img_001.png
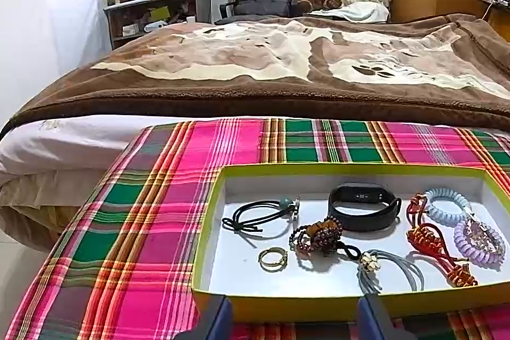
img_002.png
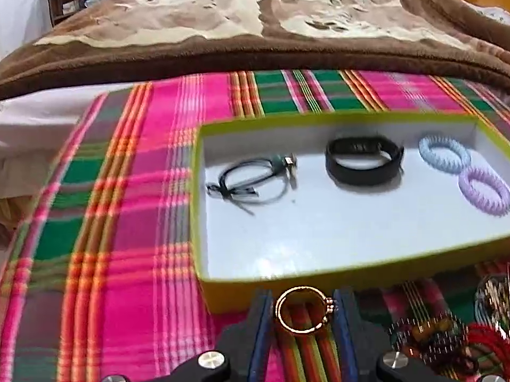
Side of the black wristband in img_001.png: right.
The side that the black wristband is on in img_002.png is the right.
